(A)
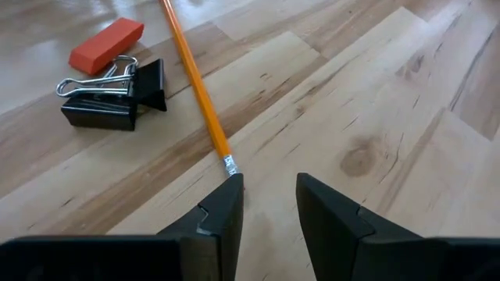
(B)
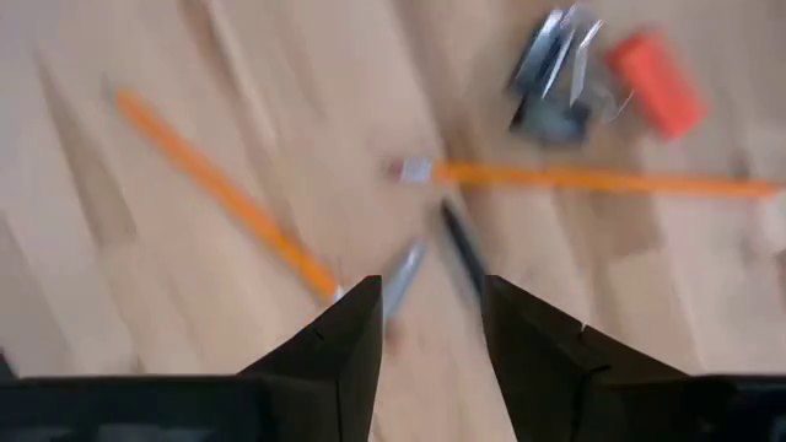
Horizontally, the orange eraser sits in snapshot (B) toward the right.
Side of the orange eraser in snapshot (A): left.
